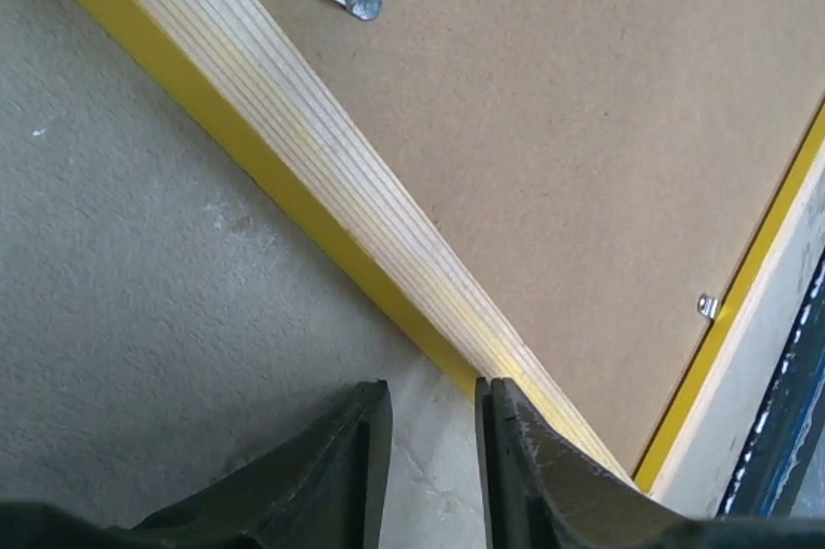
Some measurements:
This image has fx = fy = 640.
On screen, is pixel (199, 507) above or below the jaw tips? In the image, pixel (199, 507) is below the jaw tips.
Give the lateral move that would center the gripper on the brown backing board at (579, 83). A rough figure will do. Maybe 4 cm to the right.
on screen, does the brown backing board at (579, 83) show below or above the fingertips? The brown backing board at (579, 83) appears above the fingertips in the camera image.
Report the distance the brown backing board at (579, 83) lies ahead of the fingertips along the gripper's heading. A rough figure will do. 8 cm more.
